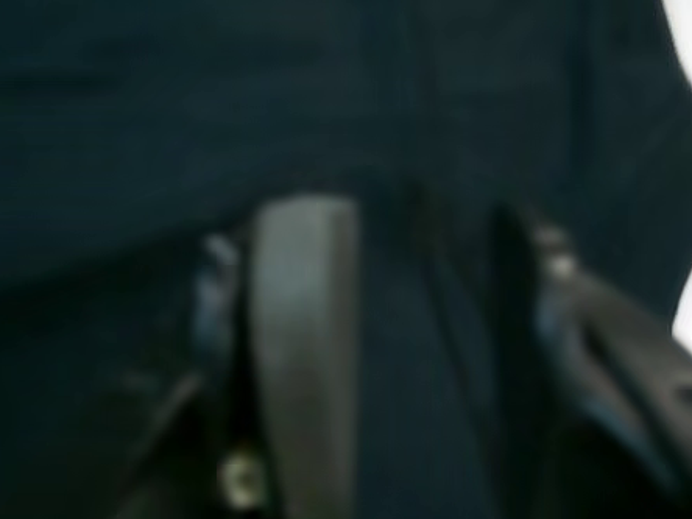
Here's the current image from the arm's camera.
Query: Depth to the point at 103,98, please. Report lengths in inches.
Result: Estimated at 8.2in.
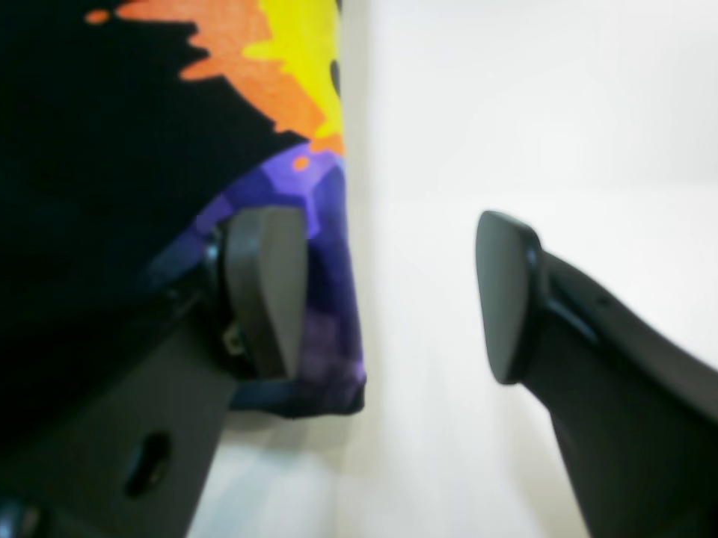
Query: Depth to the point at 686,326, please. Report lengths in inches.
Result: Estimated at 7.3in.
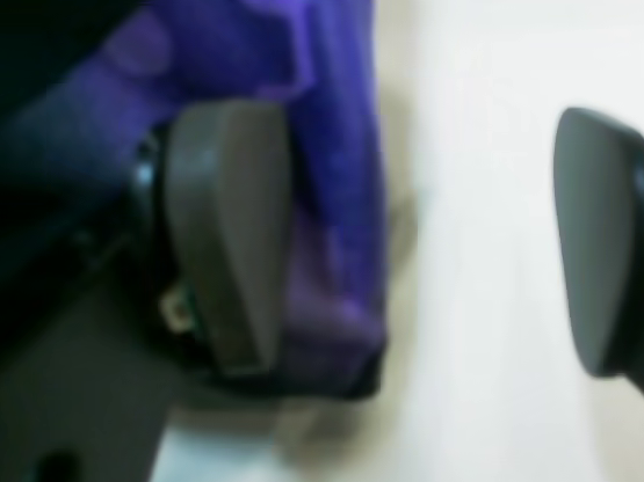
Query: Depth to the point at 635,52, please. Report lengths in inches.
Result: Estimated at 6.3in.
